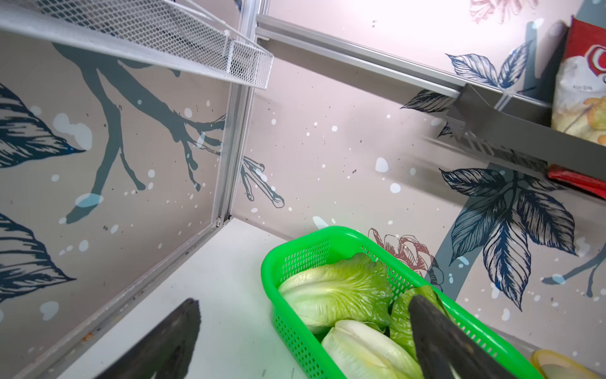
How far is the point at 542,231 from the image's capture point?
18.14 inches

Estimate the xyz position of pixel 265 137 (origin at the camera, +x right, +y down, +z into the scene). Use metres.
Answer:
(-0.090, -0.112, 0.527)

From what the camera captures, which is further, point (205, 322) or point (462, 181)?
point (462, 181)

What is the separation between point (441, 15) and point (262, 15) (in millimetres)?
328

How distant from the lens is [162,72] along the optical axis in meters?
0.300

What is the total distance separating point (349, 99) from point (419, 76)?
0.444 feet

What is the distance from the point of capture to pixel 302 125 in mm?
501

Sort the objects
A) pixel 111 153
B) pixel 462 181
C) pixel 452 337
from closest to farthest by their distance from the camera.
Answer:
1. pixel 452 337
2. pixel 111 153
3. pixel 462 181

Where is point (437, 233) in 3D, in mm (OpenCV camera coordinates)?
(324, 108, 507)

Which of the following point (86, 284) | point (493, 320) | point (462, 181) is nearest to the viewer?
point (86, 284)

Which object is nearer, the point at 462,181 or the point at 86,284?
the point at 86,284

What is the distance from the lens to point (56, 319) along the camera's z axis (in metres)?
0.270

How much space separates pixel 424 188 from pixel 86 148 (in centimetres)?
58.4

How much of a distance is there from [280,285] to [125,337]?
0.668ft

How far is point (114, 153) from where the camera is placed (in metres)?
0.275

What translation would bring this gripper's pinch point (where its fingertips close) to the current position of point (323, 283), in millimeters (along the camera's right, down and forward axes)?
(33, 86, 222)

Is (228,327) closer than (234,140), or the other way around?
(228,327)

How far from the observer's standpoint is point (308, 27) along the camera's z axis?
16.82 inches

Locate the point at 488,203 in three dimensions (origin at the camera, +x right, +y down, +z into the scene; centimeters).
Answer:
(41.2, 3.8, 46.7)

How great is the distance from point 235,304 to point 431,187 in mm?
462

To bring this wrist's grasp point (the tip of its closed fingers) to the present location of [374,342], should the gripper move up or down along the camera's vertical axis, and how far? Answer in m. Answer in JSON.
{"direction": "down", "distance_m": 0.137}

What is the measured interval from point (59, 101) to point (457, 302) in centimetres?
78.9

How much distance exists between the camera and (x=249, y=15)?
1.335 feet

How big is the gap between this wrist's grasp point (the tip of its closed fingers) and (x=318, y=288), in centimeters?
23.7

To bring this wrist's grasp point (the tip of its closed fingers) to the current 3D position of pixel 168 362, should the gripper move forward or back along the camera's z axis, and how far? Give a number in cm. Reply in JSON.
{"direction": "back", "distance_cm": 1.8}

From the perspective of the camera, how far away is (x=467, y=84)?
353mm

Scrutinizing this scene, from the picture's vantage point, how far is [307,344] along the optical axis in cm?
23.8
